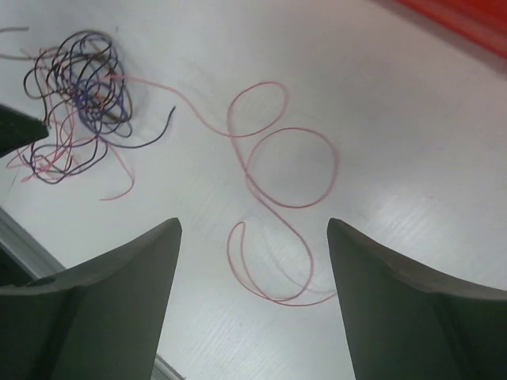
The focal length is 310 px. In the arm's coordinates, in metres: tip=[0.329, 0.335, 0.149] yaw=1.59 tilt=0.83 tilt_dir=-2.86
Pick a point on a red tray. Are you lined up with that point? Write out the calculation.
Red tray: pixel (479, 20)
Going straight down, the gripper lands at: (296, 199)
Gap right in the image ≈ 0.132 m
Gap up in the image ≈ 0.130 m
Image right, in the arm's axes = (cos(yaw), sin(yaw)) = (cos(1.59), sin(1.59)) = (-0.019, 1.000)
Image up, in the arm's axes = (-sin(yaw), cos(yaw)) = (-1.000, -0.019)
Move = gap right × image right + gap up × image up = 0.132 × (-0.019, 1.000) + 0.130 × (-1.000, -0.019) = (-0.133, 0.130) m
Goal = tip + move = (0.329, 0.335) + (-0.133, 0.130) = (0.196, 0.465) m
Distance to move = √((-0.133)² + 0.130²) = 0.186 m
Lined up (within 0.02 m)? 0.186 ≥ 0.02, so no
